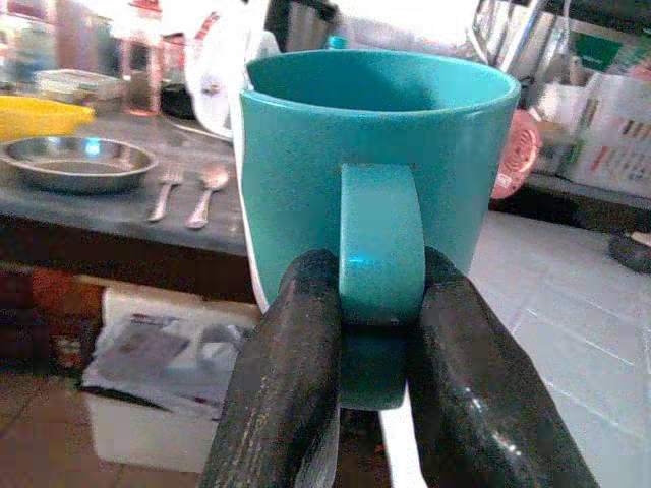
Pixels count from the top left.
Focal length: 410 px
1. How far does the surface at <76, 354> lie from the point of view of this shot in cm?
About 110.7 centimetres.
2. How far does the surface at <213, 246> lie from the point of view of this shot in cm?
About 43.9 centimetres.
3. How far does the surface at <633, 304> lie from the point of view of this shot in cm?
About 49.7 centimetres.
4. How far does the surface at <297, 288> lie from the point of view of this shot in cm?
About 7.2 centimetres.
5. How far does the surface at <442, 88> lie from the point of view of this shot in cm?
About 15.6 centimetres.
